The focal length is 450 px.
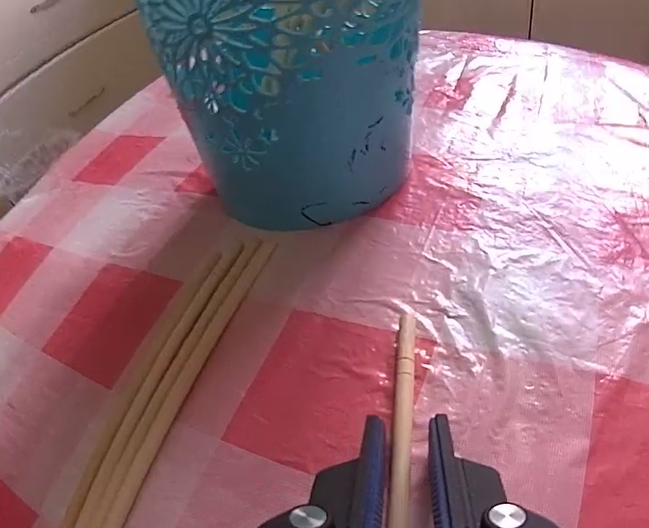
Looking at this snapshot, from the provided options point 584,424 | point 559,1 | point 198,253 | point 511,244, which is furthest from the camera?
point 559,1

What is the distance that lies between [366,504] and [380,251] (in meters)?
0.118

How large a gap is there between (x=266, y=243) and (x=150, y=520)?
0.399ft

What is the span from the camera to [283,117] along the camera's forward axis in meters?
0.159

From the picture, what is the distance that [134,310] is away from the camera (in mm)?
184

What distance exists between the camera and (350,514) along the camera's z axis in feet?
0.253

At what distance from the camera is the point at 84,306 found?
0.192 m

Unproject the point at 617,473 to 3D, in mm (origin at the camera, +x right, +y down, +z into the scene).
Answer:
(82, 59, 98)

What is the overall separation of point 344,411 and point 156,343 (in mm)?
82

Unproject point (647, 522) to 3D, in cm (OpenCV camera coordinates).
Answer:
(8.7, 7.0, 8.4)

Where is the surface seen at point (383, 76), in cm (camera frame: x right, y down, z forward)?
(2.0, -7.2, 16.1)

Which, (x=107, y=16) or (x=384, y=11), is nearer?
(x=384, y=11)

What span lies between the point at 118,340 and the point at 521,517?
163mm

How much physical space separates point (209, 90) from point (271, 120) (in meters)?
0.027

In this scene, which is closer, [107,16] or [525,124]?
[525,124]

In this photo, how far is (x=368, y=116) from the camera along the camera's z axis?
169 millimetres

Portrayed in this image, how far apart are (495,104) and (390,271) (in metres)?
0.162

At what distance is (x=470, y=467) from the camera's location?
0.293 ft

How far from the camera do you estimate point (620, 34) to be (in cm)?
80.9

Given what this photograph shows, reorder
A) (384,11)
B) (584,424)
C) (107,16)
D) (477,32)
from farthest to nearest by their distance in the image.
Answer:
1. (107,16)
2. (477,32)
3. (384,11)
4. (584,424)

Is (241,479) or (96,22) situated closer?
(241,479)

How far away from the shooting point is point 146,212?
0.237 metres

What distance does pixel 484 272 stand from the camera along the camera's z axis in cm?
16.5
